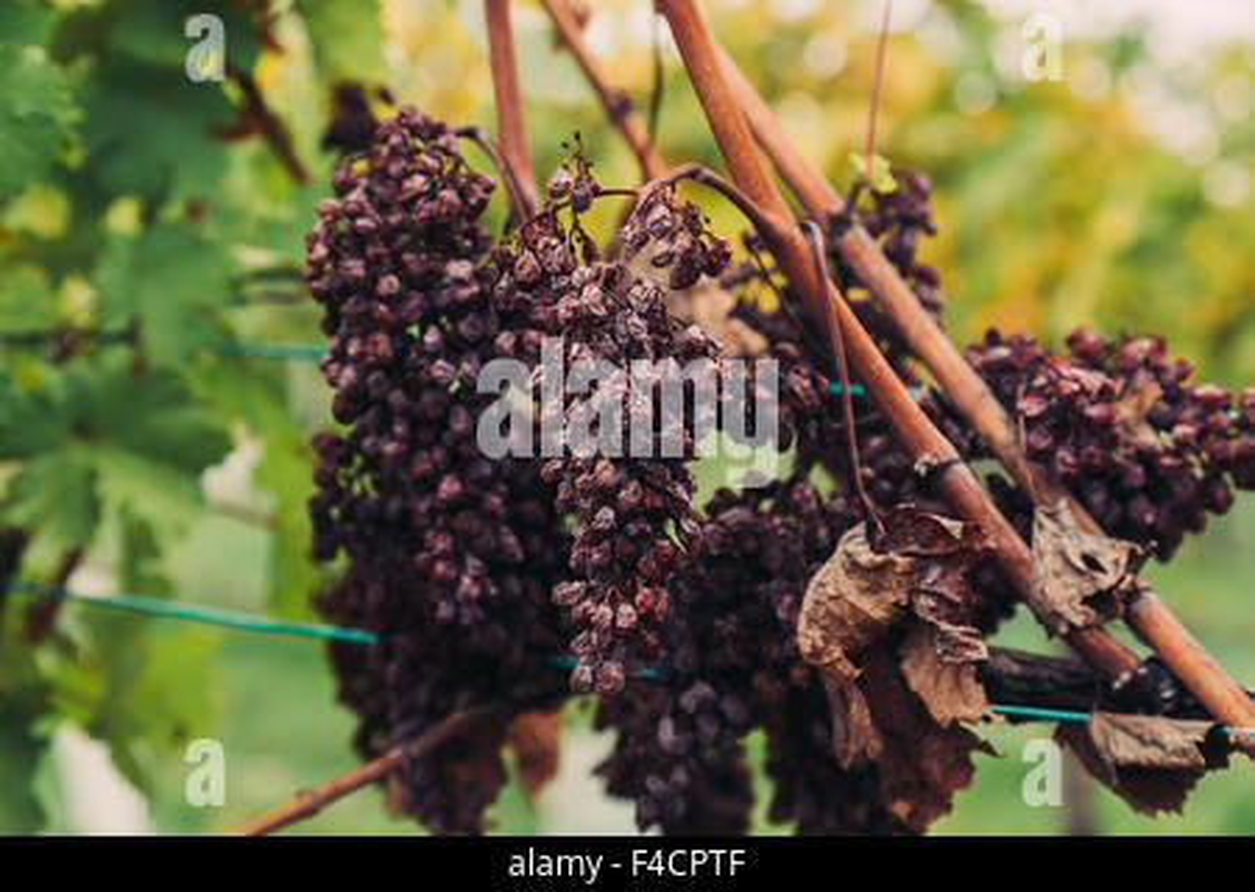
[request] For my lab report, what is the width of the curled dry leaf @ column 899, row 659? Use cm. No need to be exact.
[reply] Around 4 cm, I'd say.
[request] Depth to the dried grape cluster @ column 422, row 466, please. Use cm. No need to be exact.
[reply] 50 cm, roughly.
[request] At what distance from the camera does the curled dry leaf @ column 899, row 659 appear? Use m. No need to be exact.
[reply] Close to 0.49 m.
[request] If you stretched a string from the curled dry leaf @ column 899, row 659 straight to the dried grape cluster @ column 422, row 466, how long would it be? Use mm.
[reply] Close to 129 mm.
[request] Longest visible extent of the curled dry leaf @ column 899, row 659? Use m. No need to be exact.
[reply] It's 0.08 m long.
